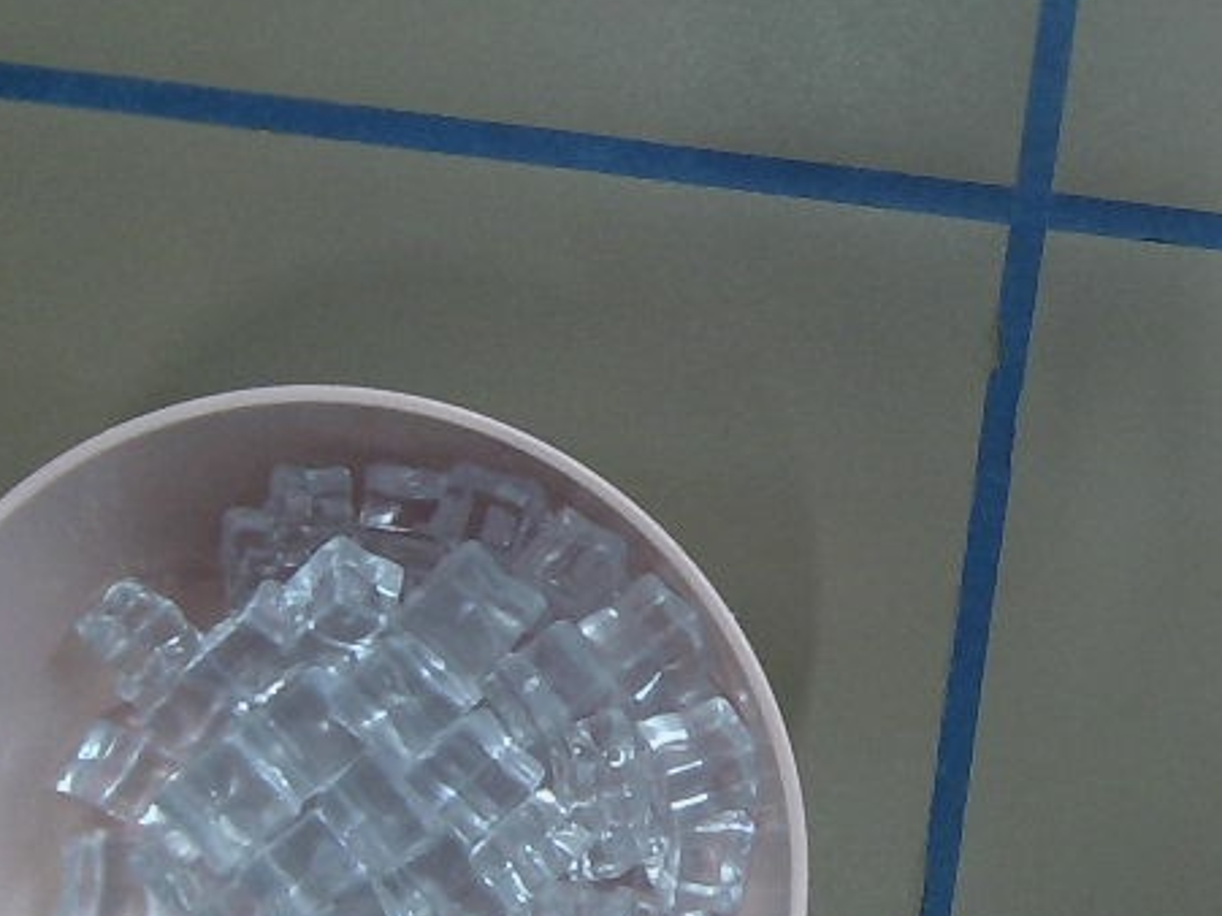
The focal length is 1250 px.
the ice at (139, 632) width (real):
2.6 centimetres
